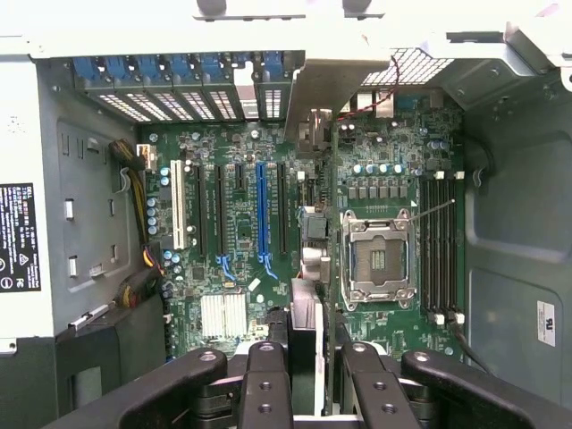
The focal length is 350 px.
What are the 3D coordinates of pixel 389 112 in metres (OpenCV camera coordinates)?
(0.096, -0.099, 0.324)

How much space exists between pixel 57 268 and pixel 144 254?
4.24 inches

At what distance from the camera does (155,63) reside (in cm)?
22.6

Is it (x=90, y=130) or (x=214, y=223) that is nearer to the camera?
(x=90, y=130)

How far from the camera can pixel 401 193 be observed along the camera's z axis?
0.35 m

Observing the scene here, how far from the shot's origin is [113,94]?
0.25m

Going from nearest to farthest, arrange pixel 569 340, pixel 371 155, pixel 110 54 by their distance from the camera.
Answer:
pixel 110 54
pixel 569 340
pixel 371 155

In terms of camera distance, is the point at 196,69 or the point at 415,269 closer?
the point at 196,69

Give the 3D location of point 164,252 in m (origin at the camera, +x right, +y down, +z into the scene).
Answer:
(-0.119, 0.033, 0.349)

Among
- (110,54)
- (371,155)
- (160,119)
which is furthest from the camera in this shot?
(371,155)

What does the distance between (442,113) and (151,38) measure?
0.28m

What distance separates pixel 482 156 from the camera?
32.9 centimetres

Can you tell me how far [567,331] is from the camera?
0.23 meters

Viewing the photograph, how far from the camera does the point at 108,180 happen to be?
11.37 inches

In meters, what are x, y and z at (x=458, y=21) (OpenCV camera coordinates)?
(0.110, -0.125, 0.219)

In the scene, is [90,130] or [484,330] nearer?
[90,130]

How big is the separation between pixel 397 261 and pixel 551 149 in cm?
16.4

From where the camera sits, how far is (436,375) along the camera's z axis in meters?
0.09

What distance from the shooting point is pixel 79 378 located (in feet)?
0.74

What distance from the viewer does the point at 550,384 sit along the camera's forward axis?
25.1 centimetres

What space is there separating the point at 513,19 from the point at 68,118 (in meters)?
0.29

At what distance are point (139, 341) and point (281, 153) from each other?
211 millimetres

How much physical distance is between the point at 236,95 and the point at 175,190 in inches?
4.71
